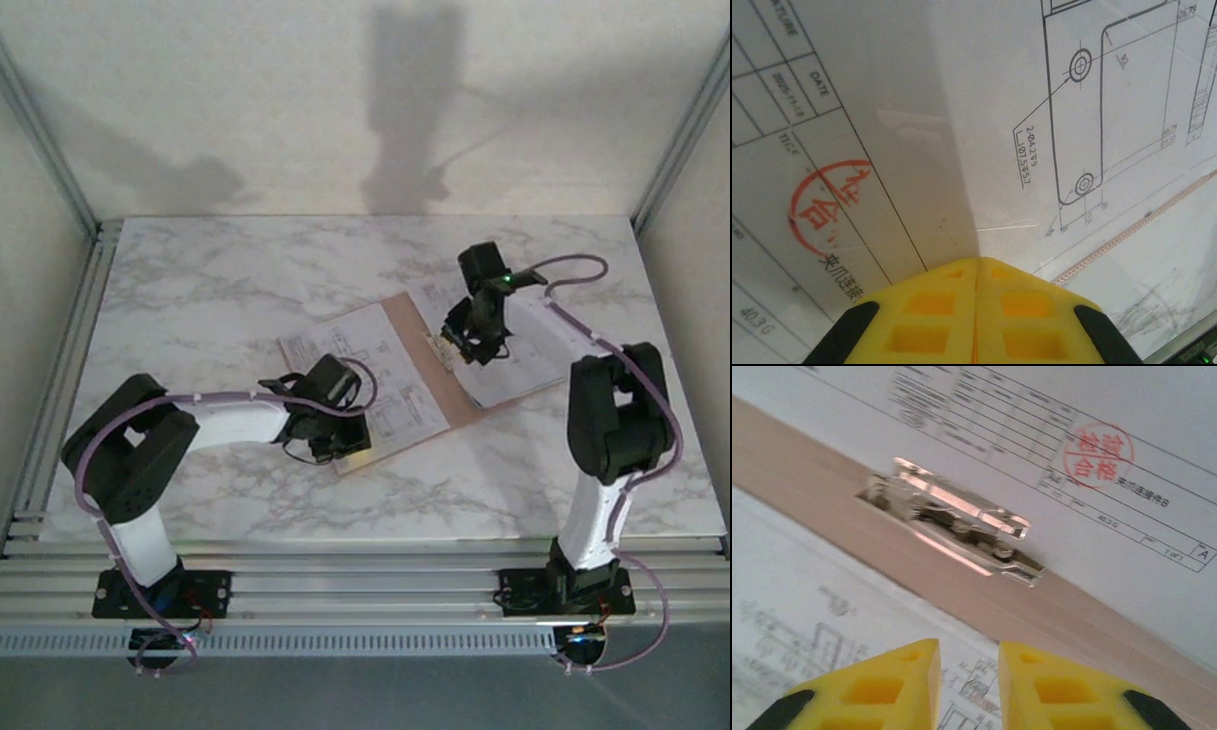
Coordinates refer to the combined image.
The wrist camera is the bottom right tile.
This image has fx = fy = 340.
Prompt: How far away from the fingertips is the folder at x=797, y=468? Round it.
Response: 6 in

